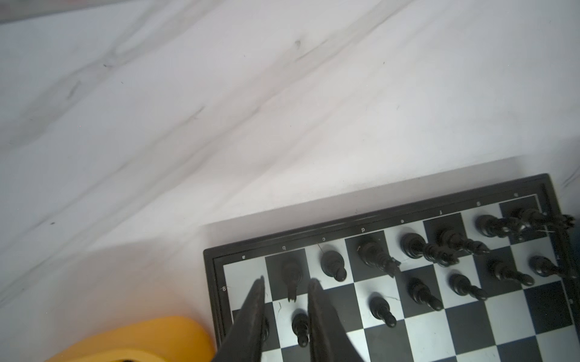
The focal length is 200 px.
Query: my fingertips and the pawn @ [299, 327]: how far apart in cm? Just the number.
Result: 9.4
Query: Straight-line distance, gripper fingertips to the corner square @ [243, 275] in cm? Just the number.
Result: 9.3
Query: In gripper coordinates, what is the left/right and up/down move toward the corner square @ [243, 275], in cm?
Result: left 3.6 and down 6.2
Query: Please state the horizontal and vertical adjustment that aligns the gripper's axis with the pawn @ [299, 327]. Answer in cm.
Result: right 1.1 and down 8.7
